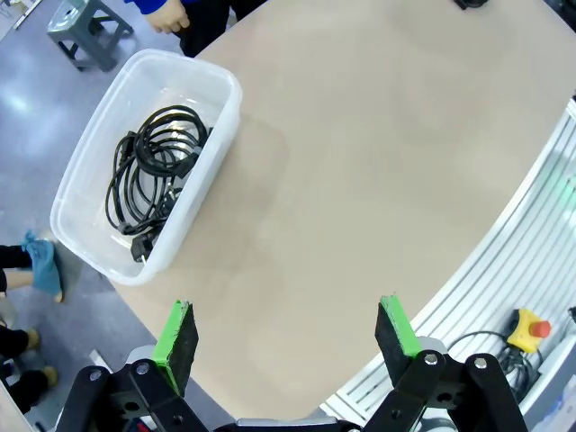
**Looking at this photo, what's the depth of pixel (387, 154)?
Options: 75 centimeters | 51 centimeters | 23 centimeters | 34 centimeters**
51 centimeters

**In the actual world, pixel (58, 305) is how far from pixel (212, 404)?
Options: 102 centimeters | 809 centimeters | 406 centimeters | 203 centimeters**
102 centimeters

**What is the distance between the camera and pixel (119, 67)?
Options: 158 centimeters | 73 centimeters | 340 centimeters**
158 centimeters

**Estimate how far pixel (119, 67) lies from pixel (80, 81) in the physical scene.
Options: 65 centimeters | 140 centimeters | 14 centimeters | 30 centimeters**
30 centimeters

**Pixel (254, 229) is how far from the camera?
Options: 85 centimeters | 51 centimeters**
51 centimeters

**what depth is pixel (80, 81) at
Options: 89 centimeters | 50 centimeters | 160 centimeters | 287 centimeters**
160 centimeters

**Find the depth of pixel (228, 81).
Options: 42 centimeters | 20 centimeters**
42 centimeters

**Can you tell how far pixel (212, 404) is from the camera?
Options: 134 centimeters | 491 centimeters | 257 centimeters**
134 centimeters

